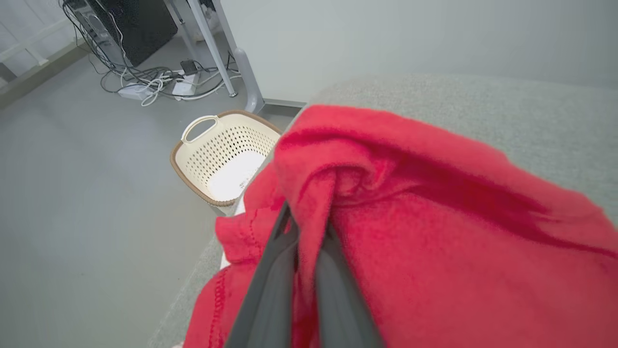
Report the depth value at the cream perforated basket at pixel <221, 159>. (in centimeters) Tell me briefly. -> About 71.0 cm.
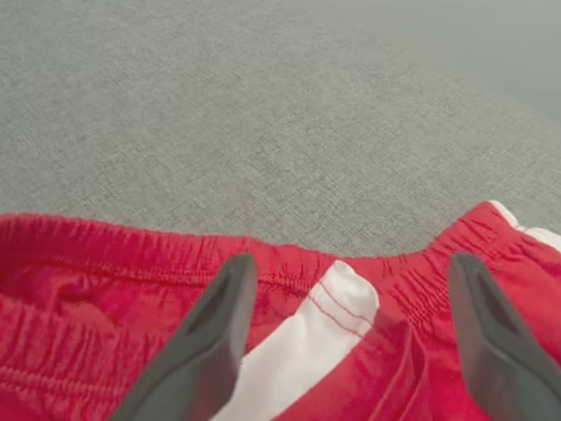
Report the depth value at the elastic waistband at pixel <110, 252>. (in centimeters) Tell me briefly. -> About 15.9 cm.
